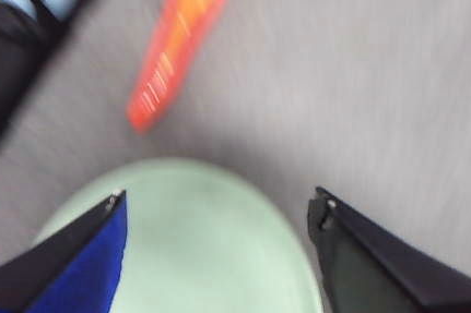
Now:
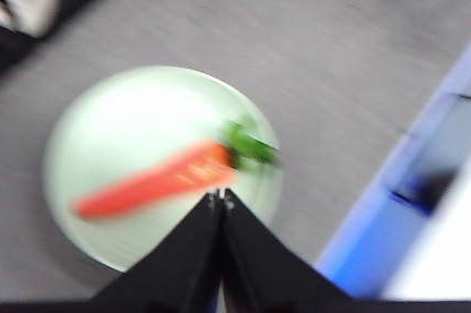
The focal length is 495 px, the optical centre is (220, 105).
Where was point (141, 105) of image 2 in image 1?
hidden
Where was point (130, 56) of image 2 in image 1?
[97, 142]
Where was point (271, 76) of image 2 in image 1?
[297, 129]
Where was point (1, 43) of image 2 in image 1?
out of view
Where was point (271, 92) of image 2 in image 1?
[302, 155]
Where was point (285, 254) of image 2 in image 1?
on the gripper
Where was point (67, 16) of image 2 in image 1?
[8, 104]
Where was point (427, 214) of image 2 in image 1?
out of view
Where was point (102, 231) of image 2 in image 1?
out of view
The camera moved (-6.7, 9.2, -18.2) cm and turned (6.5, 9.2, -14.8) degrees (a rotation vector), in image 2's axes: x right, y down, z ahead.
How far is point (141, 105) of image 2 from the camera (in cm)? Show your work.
In image 1: hidden, so can't triangulate
Depth by eye ≈ 49.8 cm
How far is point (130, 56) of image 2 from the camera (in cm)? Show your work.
In image 1: (97, 142)
Lens distortion: small
Corrected for the turn = (97, 142) rotated by (-6.5, -9.2, 14.8) degrees = (-6, 157)
Parallax in x = -6 - 130 = -136 px
Pixels from centre = -6 - 220 = -226 px
Depth = (focal length * move right - pixels from centre * move ahead) / parallax = (495 * (-6.7) - (-226) * (-18.2)) / (-136) = (-3316.5 - 4113.2) / (-136) = -7429.7 / (-136) = 54.6 cm
